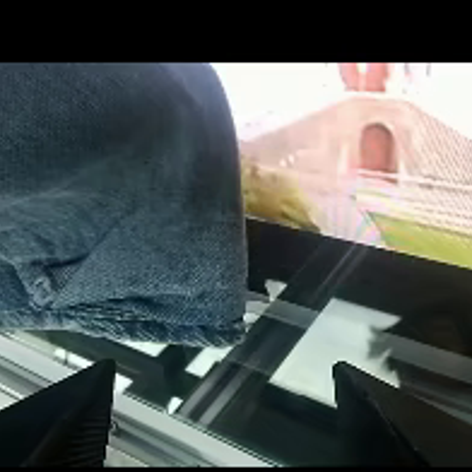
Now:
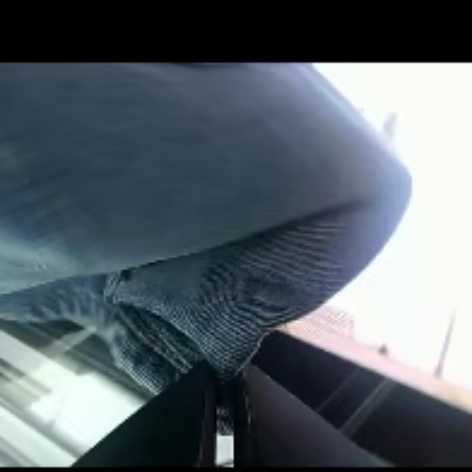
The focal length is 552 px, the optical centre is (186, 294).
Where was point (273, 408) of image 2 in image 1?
on the gripper
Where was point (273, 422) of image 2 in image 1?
on the gripper
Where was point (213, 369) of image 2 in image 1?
on the gripper
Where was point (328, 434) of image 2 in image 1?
on the gripper
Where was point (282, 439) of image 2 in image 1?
on the gripper
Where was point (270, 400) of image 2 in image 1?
on the gripper
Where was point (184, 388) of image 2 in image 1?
on the gripper
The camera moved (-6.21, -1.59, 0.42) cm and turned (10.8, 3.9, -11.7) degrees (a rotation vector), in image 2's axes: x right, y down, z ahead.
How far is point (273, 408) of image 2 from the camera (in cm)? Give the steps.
Match in image 1: it moves with the camera, so can't triangulate
Estimated depth ≈ 12.8 cm
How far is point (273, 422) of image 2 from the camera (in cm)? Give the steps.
Match in image 1: it moves with the camera, so can't triangulate
Estimated depth ≈ 12.0 cm
